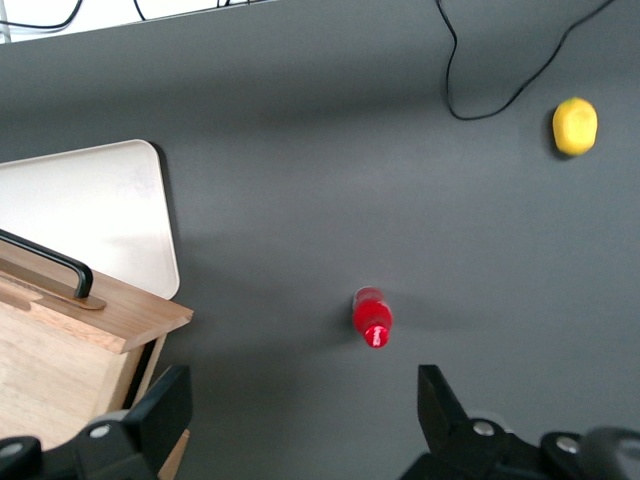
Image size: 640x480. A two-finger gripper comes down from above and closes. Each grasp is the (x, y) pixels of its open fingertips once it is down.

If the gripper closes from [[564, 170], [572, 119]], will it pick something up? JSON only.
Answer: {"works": false, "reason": "finger_hits_object"}

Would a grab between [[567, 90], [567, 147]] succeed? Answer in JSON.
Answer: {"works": false, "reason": "finger_hits_object"}

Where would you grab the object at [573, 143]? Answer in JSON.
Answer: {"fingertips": [[562, 99], [567, 159]]}

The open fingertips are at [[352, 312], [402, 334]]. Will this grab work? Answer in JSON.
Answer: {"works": true}

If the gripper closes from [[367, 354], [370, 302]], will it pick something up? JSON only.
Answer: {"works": true}

